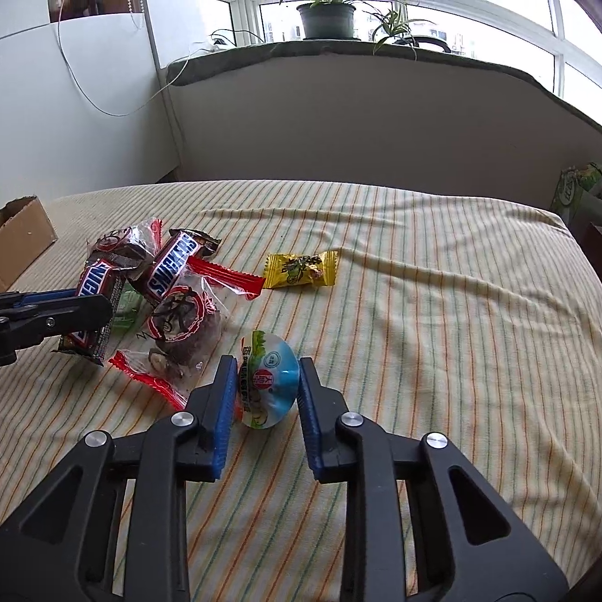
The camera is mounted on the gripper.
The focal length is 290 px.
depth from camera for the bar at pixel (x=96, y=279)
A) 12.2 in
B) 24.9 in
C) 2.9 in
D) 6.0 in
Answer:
D
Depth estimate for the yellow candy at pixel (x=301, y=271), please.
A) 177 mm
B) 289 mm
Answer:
A
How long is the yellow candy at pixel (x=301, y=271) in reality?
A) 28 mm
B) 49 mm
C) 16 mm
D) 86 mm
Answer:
B
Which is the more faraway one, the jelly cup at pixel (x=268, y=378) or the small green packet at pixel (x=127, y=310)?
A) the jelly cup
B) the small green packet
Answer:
B
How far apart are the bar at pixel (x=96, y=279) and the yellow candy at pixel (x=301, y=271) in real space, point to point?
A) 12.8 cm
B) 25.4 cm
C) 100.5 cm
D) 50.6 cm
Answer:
A
